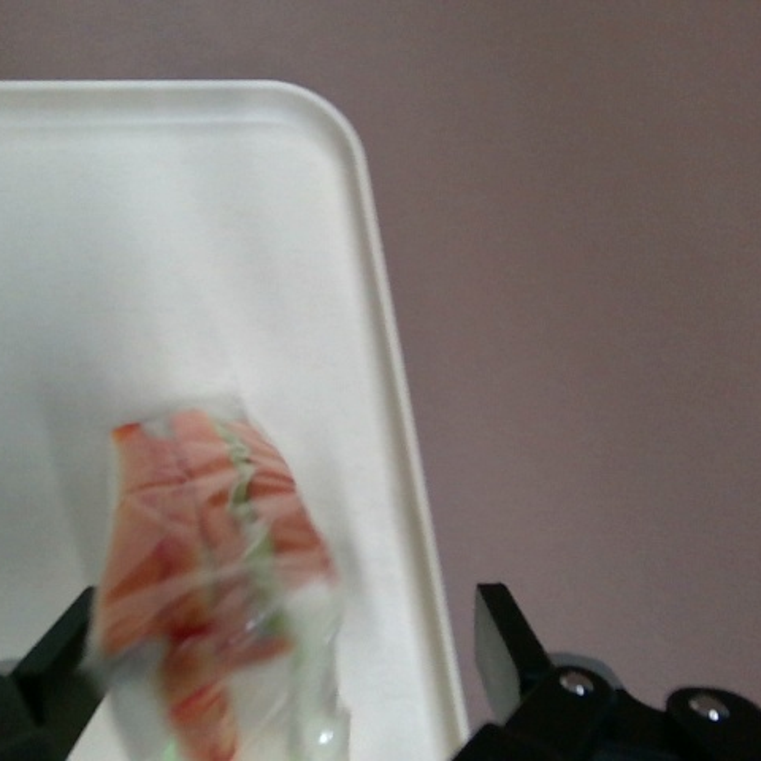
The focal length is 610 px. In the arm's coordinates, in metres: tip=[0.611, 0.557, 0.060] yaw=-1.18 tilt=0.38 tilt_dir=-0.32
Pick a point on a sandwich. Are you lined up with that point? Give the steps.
Sandwich: pixel (216, 579)
Going straight down, the gripper lands at: (303, 591)
Error right in the picture ≈ -0.022 m
Error up in the picture ≈ 0.006 m
Picture right, in the arm's axes = (cos(yaw), sin(yaw)) = (cos(-1.18), sin(-1.18)) = (0.381, -0.925)
Picture up, in the arm's axes = (-sin(yaw), cos(yaw)) = (0.925, 0.381)
Move = error right * picture right + error up * picture up = -0.022 * (0.381, -0.925) + 0.006 * (0.925, 0.381) = (-0.003, 0.023) m
New position = tip + move = (0.611, 0.557) + (-0.003, 0.023) = (0.608, 0.580) m
Length of the move = sqrt((-0.003)^2 + 0.023^2) = 0.023 m
Lined up (within 0.02 m)? 0.023 >= 0.02, so no
